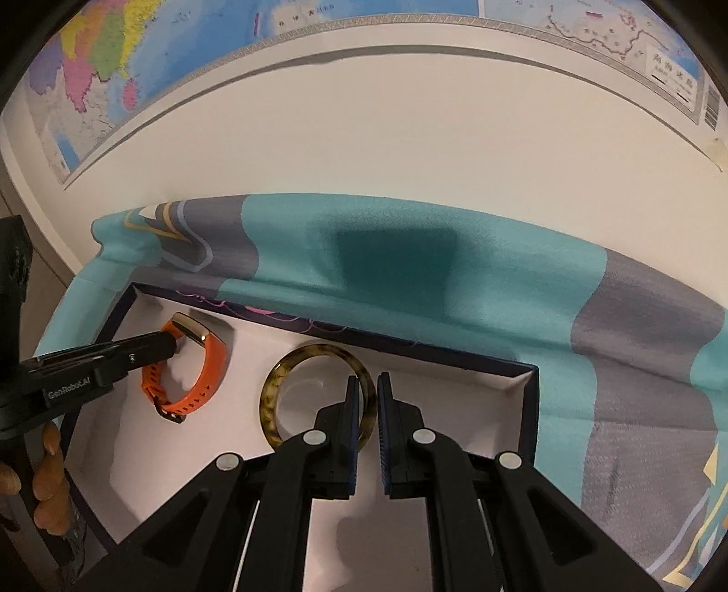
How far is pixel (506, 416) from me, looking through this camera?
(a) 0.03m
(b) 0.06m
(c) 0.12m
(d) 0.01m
c
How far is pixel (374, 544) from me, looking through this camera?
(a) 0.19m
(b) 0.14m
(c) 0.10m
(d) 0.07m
c
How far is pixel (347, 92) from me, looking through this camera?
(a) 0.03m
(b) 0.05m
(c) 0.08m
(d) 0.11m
d
